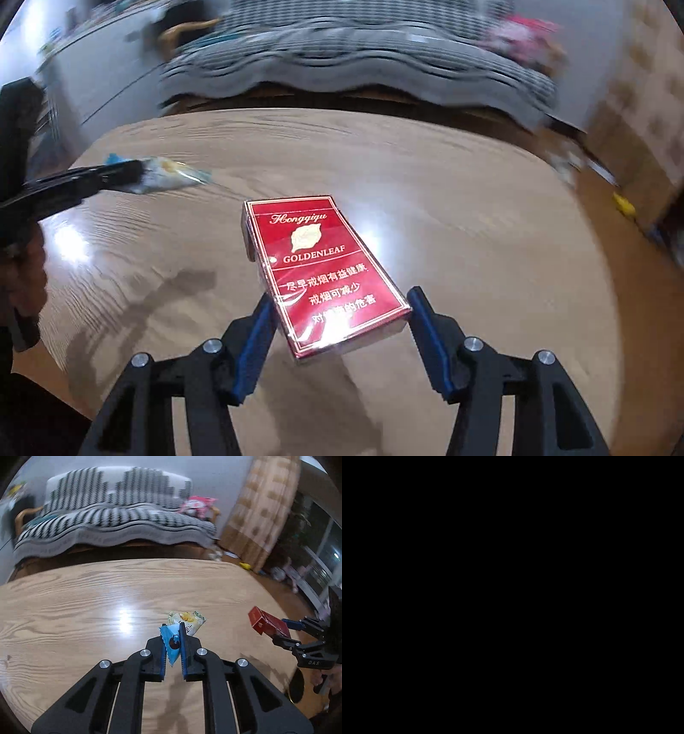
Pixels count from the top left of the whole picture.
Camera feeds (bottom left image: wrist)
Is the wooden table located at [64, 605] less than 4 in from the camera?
No.
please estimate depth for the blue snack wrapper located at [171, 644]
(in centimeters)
Roughly 10.3 cm.
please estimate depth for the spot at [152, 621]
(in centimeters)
Roughly 25.0 cm.
